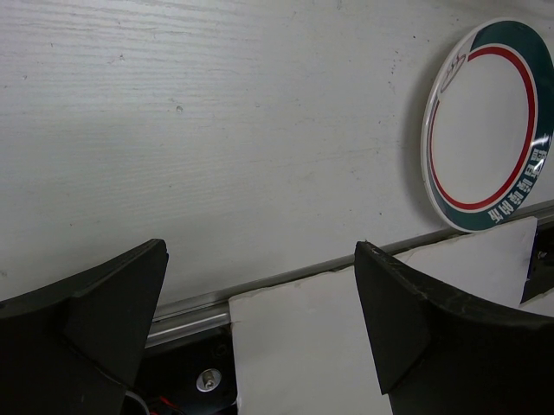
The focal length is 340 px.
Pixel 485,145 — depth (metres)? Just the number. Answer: 0.351
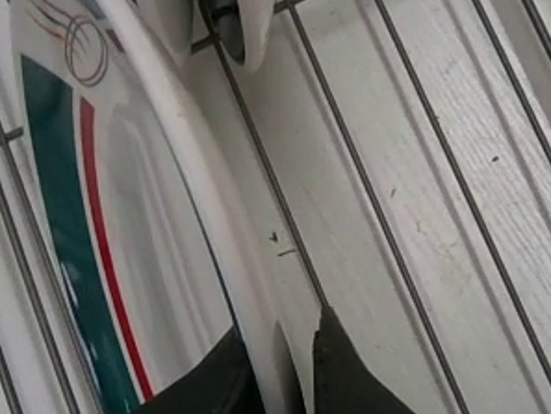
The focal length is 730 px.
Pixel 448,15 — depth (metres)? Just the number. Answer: 0.281
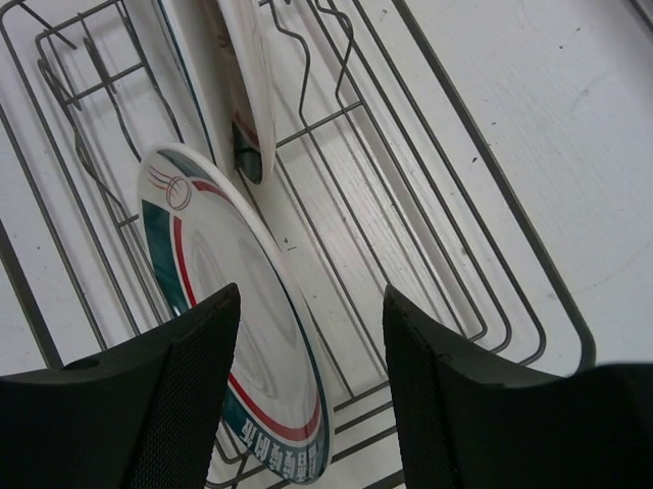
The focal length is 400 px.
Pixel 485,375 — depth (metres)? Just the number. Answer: 0.071
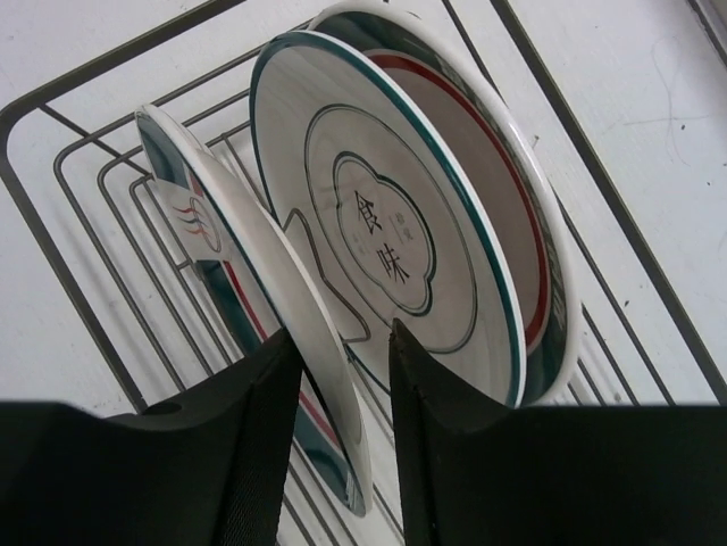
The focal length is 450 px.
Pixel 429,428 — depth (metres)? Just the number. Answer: 0.063
